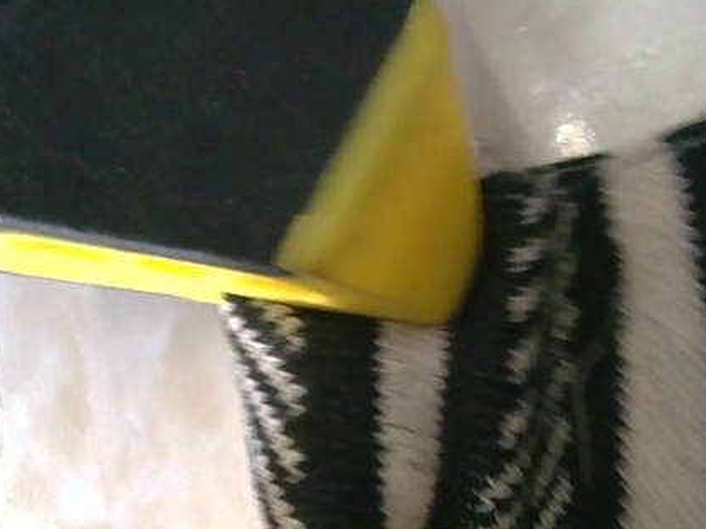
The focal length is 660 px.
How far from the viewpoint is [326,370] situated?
8.2 cm

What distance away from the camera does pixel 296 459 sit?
0.079 metres

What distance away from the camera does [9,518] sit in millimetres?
158

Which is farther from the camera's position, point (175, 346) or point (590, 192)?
point (175, 346)

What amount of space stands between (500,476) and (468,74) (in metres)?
0.071

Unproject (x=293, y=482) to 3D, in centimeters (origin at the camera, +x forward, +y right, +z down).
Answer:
(7.9, -0.7, 2.7)

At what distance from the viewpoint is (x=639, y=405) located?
84mm

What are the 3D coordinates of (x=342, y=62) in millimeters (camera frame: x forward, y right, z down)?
(67, -1, -20)

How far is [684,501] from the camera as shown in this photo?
0.257ft

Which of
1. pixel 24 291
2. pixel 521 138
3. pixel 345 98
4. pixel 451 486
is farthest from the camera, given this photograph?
pixel 24 291

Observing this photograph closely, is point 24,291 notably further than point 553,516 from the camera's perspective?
Yes

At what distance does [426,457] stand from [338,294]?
30mm

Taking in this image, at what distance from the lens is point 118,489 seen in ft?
0.464

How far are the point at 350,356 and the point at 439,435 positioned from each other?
0.68 inches

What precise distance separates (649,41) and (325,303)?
0.071 metres

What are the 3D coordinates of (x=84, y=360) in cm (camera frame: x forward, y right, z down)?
(15.7, -6.4, 2.3)

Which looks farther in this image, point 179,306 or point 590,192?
point 179,306

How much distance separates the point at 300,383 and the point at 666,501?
48mm

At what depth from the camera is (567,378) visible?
90mm

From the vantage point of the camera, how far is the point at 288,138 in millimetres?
64

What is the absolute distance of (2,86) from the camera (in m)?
0.052

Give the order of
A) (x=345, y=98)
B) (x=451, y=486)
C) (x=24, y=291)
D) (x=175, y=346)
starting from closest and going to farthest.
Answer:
(x=345, y=98) → (x=451, y=486) → (x=175, y=346) → (x=24, y=291)
